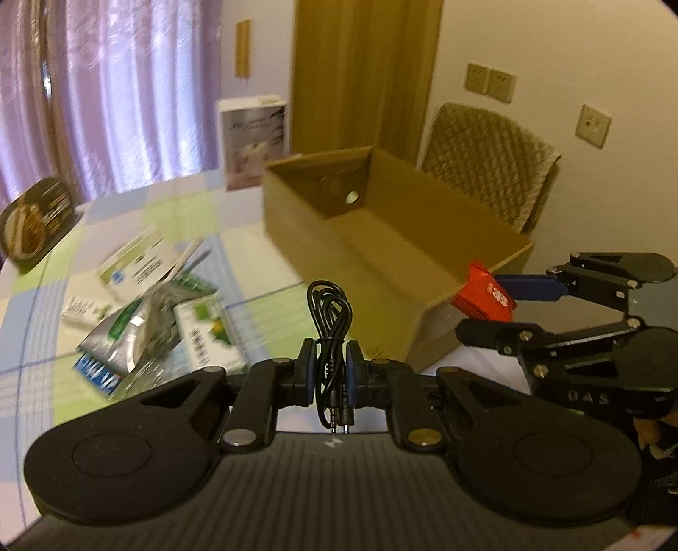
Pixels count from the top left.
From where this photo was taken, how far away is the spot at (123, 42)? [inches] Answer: That's 34 inches.
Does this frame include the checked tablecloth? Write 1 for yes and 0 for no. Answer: 1
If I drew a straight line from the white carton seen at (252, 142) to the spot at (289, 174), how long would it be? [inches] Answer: Around 7 inches.
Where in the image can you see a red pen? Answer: The camera can't see the red pen from here.
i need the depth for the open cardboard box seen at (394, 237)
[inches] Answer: Roughly 22 inches.
